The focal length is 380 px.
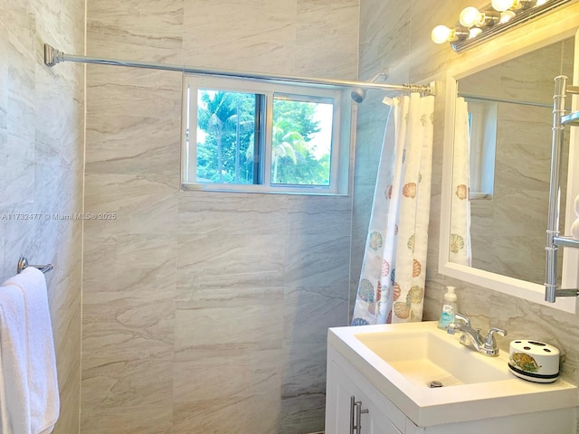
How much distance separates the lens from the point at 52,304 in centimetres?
158

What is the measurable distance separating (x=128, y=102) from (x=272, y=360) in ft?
5.51

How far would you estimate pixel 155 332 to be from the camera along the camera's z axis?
2135mm

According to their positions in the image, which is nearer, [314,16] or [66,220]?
[66,220]

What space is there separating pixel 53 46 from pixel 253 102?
107cm

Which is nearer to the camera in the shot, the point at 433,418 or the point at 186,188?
the point at 433,418

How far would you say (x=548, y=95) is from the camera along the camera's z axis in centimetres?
117

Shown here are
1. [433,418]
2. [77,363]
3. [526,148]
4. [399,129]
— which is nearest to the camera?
[433,418]

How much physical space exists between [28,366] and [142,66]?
1160 millimetres

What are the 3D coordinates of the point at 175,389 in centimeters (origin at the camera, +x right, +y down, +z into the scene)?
(-64, 97, 217)

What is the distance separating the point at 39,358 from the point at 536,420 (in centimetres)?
141

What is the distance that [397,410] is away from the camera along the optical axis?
103 cm

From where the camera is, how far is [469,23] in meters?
1.31

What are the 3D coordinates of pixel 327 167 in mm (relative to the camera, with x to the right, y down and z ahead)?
(243, -319, 2475)

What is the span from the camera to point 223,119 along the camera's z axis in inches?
90.0

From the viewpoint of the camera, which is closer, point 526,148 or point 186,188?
point 526,148

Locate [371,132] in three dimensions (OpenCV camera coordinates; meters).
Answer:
(0.47, -0.49, 2.20)

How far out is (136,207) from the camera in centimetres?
208

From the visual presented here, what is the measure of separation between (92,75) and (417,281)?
1.91 m

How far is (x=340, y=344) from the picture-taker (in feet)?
4.55

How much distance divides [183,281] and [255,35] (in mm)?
1467

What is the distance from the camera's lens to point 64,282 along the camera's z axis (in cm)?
176

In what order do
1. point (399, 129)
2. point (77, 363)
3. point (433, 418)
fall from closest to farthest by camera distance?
1. point (433, 418)
2. point (399, 129)
3. point (77, 363)
